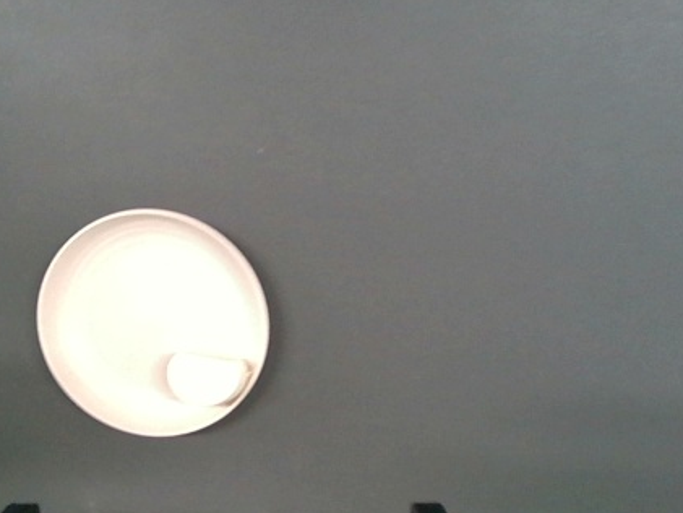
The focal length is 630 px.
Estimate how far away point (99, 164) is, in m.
0.527
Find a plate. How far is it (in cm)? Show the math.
Pixel: (151, 317)
Edges: (38, 323), (268, 323)
Size in pixels = 268 − 38 = 230 px
Physical size ≈ 19.6 cm
Depth = focal length × physical size / size in pixels = 630 × 19.6 / 230 = 53.7 cm
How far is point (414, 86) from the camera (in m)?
0.494
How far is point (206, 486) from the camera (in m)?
0.585
